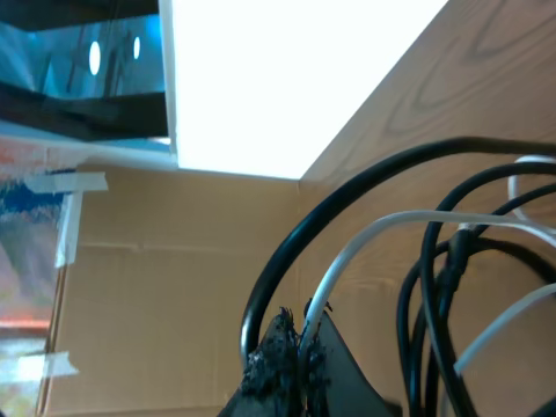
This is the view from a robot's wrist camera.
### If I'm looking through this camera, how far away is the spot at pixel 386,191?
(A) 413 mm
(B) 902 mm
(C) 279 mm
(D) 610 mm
(D)

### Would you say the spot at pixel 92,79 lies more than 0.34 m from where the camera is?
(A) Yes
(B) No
(A)

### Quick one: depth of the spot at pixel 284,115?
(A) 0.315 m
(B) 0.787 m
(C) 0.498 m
(B)

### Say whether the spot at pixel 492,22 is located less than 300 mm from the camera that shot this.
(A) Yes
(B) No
(B)

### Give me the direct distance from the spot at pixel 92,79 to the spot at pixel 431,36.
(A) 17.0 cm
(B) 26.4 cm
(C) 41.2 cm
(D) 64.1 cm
(D)

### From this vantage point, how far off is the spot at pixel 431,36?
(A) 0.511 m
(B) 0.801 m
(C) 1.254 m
(A)

